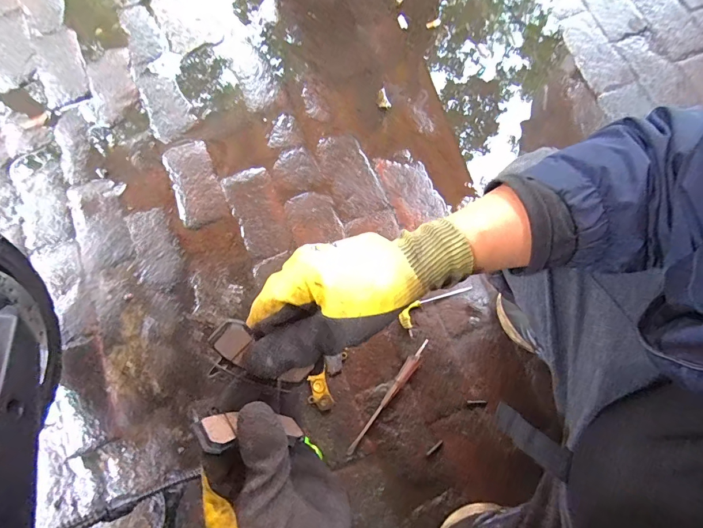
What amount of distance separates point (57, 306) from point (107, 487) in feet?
1.113

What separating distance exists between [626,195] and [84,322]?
835 millimetres

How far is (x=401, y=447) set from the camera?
2.099 ft

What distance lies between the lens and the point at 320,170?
774mm

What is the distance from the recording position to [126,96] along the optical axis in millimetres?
821

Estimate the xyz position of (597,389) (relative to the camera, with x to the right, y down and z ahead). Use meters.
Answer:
(0.244, 0.124, 0.370)

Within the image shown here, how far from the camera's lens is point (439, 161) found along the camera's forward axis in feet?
2.531

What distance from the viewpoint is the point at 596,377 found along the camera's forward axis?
371mm

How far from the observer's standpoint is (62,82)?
82.9 cm

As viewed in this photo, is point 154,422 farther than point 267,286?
Yes

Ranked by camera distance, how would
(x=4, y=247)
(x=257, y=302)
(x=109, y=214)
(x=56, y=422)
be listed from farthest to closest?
1. (x=109, y=214)
2. (x=56, y=422)
3. (x=4, y=247)
4. (x=257, y=302)

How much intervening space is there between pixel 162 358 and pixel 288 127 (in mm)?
528

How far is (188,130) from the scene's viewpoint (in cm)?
80.4

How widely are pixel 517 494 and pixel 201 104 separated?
3.169ft

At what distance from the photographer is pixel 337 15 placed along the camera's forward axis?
2.973 feet

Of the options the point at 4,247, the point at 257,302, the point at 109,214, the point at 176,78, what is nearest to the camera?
the point at 257,302

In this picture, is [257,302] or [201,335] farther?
[201,335]

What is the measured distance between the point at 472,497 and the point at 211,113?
2.950 ft

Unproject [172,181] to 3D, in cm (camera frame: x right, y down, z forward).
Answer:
(-37.0, -17.1, 77.2)

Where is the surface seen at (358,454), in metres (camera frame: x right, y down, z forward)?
(0.011, 0.326, 0.640)

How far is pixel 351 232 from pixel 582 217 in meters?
0.494

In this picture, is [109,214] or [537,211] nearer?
[537,211]

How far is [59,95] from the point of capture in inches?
32.22
